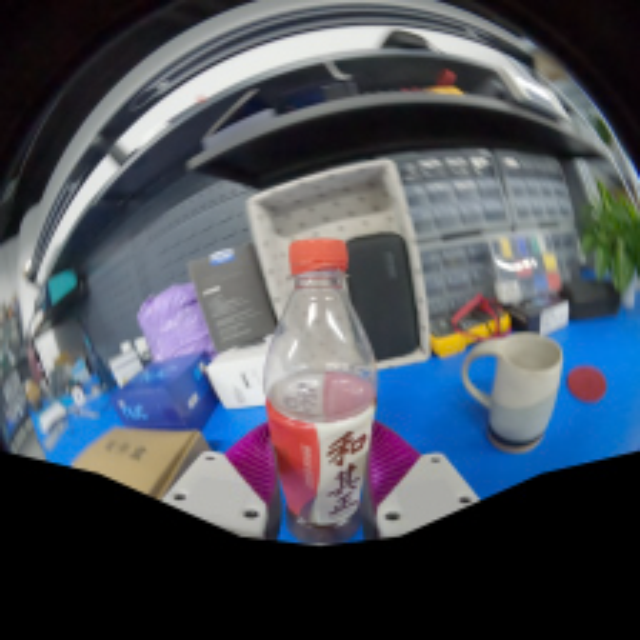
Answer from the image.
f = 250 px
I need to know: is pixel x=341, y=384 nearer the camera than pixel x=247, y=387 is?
yep
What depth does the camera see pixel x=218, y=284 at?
approximately 0.453 metres
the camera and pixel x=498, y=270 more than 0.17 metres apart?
yep
